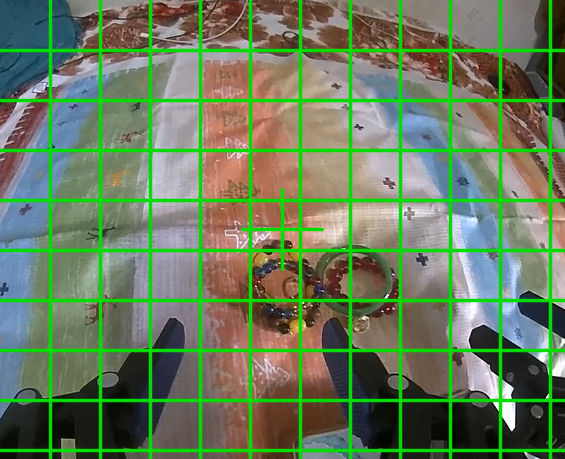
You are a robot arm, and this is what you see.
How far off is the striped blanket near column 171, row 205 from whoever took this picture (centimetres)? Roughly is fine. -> 29
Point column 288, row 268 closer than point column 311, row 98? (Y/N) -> Y
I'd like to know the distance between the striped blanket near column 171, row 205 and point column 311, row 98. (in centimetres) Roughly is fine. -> 29
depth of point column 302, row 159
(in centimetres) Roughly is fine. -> 36
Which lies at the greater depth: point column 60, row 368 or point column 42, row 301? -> point column 42, row 301
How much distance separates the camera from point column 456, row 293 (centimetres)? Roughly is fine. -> 28
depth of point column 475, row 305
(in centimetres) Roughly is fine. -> 28
